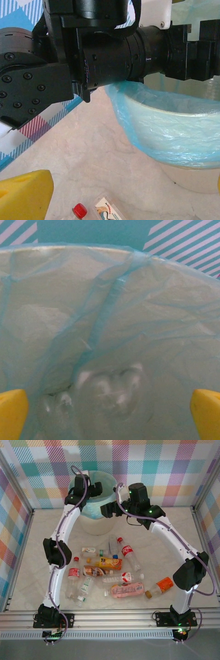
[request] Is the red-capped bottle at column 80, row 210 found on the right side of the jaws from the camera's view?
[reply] nope
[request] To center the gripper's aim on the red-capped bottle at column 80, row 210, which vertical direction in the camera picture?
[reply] down
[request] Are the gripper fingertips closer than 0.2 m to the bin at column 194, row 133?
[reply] yep
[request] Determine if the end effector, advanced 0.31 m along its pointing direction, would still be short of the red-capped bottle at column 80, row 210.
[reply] nope
